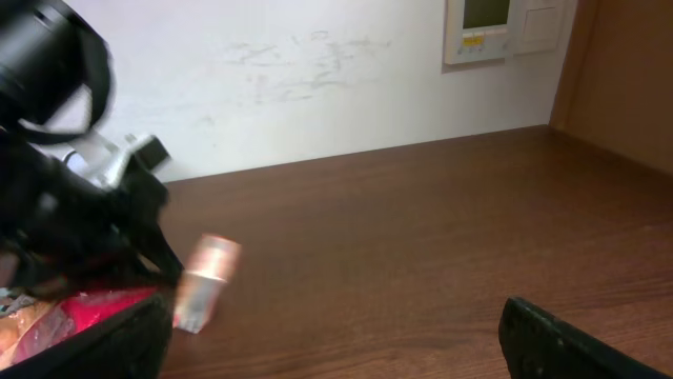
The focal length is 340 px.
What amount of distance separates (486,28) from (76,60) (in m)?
0.602

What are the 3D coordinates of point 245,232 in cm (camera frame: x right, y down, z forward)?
(-11.6, 5.8, 44.9)

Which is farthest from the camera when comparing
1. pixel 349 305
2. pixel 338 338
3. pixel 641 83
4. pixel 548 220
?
pixel 641 83

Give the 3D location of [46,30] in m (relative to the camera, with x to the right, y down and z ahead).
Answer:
(-0.154, -0.085, 0.182)

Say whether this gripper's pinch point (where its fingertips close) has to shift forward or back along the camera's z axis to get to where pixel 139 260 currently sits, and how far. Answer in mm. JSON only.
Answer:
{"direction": "forward", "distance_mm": 148}

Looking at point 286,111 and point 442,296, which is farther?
point 286,111

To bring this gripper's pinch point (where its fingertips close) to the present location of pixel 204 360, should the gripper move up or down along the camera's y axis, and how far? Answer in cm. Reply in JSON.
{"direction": "down", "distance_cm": 10.9}

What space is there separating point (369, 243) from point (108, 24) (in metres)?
0.482

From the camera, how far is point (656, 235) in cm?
37.0

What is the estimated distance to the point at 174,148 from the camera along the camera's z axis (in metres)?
0.589

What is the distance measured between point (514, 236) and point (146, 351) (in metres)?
0.398

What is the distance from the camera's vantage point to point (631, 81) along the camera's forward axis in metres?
0.540

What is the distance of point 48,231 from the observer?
19.7cm

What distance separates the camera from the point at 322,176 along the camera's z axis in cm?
57.5

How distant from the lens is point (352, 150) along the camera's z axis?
25.68 inches

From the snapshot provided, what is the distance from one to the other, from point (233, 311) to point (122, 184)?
161 millimetres

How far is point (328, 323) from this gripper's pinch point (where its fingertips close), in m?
0.226

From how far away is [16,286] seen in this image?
0.215 meters

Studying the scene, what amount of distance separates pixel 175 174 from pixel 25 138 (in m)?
0.431

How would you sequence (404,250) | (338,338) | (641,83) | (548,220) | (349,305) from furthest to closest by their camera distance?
(641,83) > (548,220) > (404,250) > (349,305) > (338,338)

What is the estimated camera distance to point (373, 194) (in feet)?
1.665

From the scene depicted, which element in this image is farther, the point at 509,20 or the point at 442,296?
the point at 509,20

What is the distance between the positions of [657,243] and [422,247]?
0.244m

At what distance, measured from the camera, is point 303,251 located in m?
0.401

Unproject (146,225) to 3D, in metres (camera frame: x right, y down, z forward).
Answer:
(-0.128, 0.026, 0.233)

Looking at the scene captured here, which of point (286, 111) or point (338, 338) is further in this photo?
point (286, 111)

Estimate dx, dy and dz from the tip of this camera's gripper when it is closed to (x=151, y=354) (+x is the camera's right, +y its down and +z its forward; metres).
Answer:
(-0.046, 0.007, -0.009)
